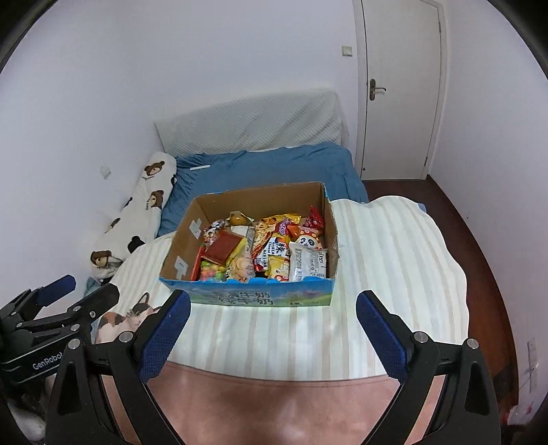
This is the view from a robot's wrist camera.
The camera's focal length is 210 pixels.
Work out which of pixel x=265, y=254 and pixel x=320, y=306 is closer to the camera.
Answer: pixel x=320, y=306
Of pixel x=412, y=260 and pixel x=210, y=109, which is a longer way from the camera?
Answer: pixel x=210, y=109
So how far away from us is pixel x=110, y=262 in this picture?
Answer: 101.4cm
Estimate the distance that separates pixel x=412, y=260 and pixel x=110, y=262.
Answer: 148.5cm
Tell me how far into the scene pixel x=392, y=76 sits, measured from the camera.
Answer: 136.0cm
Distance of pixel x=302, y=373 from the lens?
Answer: 35.3cm
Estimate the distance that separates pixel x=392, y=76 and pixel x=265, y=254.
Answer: 207.7cm
